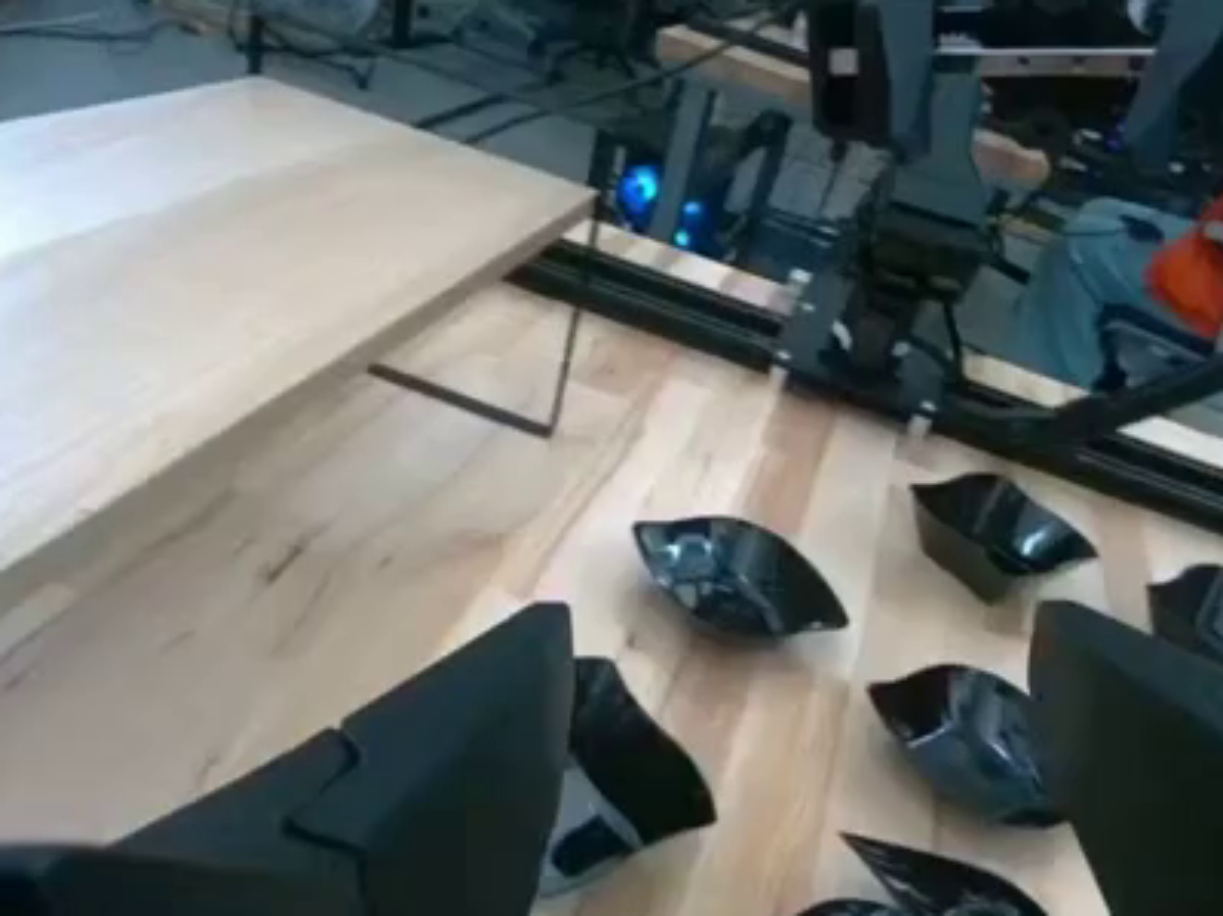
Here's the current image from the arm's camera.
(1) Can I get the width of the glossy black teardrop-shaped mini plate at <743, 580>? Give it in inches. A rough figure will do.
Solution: Approx. 3 in
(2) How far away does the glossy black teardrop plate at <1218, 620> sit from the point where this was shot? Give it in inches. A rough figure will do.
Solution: Approx. 22 in
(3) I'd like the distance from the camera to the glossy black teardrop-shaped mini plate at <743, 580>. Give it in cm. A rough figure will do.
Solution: Approx. 49 cm
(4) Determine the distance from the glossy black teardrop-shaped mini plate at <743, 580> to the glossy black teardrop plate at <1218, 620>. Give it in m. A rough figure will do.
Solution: Approx. 0.28 m
